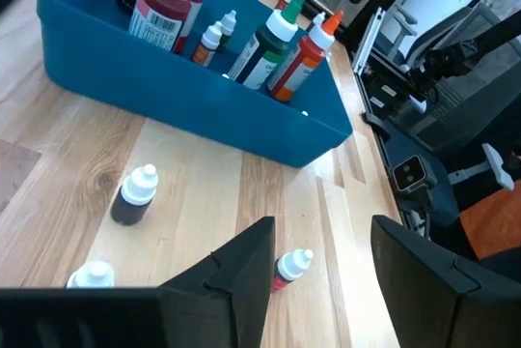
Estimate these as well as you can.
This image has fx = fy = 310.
end effector move to the printed label located at (x=154, y=28) (L/R, U/D, F/B) (inches): left 4.7, up 3.2 and forward 6.3
L/R of the white-capped bottle located at (x=95, y=275) w.r.t. gripper: left
end effector lateral offset to the white cap located at (x=139, y=185) (inches): left 3.9
TCP advance needed to reach the white-capped bottle located at (x=95, y=275) (inches): 0.4
tool-frame up/down offset to the white-capped bottle located at (x=95, y=275) (inches): down 1.1
